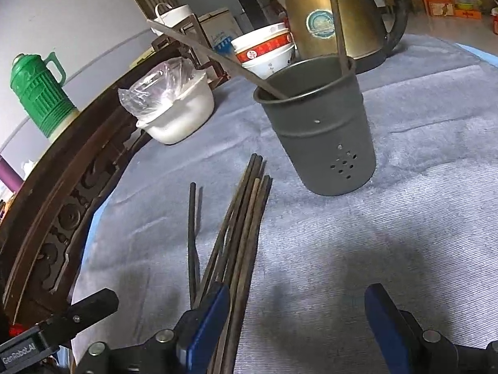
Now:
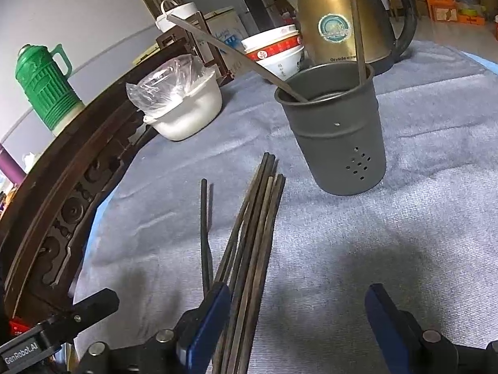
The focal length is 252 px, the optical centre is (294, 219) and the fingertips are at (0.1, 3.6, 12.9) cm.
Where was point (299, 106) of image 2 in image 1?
[278, 104]
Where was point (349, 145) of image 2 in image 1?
[333, 143]
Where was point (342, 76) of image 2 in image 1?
[323, 71]
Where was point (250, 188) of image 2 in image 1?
[237, 190]
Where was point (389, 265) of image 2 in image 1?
[380, 268]
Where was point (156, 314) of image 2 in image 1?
[150, 317]
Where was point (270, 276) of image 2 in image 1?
[255, 281]
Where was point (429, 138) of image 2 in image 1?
[422, 132]
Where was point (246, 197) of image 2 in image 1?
[232, 200]
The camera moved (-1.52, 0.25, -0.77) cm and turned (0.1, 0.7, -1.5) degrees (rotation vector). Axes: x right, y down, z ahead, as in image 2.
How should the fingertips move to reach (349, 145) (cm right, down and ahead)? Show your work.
Match in image 1: (333, 143)
Lens distortion: too large to triangulate
Estimated depth ≈ 18.4 cm
Right of the camera ≈ 4.2 cm
Down from the camera ≈ -5.6 cm
Offset = (right, down, depth) − fingertips = (4.2, -5.6, 18.4) − (0.1, 3.6, 12.9) = (4.1, -9.2, 5.5) cm
Between the fingers? no
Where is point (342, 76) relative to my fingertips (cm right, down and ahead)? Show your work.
Match in image 1: (323, 71)
Lens distortion: too large to triangulate
Estimated depth ≈ 19.8 cm
Right of the camera ≈ 4.4 cm
Down from the camera ≈ -12.9 cm
Offset = (right, down, depth) − fingertips = (4.4, -12.9, 19.8) − (0.1, 3.6, 12.9) = (4.3, -16.5, 6.9) cm
Between the fingers? no
